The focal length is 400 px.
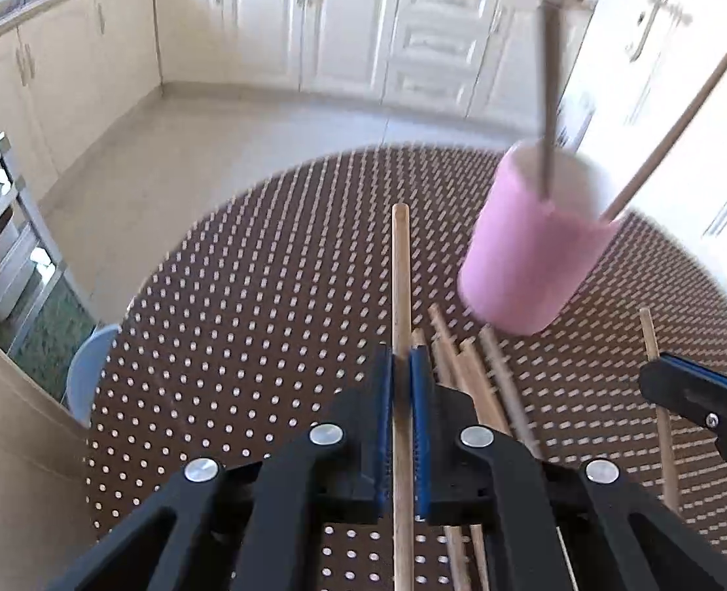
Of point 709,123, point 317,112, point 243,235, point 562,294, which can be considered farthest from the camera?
point 317,112

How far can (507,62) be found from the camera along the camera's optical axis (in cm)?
143.4

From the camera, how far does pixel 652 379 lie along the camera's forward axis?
0.126 meters

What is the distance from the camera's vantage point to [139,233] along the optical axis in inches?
46.33

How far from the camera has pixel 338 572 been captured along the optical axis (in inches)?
6.68

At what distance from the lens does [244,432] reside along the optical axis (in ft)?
0.695

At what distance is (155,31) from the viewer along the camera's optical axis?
1.486 meters

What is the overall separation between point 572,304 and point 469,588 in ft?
0.728

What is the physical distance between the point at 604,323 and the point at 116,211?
1461 millimetres

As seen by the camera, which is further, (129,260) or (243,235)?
(129,260)

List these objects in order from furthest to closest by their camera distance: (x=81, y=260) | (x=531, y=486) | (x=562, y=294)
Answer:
(x=81, y=260) > (x=562, y=294) > (x=531, y=486)

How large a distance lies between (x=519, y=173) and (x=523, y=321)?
0.100 m

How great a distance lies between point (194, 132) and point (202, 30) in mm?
538

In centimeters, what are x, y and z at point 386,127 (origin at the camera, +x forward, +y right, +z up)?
(165.2, 9.1, 72.3)

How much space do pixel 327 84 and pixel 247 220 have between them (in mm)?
1640

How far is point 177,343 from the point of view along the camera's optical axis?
242mm

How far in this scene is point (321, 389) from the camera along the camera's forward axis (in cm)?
23.5

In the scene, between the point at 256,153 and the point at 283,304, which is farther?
the point at 256,153

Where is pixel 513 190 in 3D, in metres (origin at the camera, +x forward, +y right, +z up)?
(0.201, 0.080, 0.055)

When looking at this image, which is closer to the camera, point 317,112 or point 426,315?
point 426,315

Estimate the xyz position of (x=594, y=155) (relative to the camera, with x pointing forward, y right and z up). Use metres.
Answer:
(0.740, 0.499, 0.298)

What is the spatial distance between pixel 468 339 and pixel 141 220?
4.224 feet

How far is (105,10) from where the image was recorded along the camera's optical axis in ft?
3.576
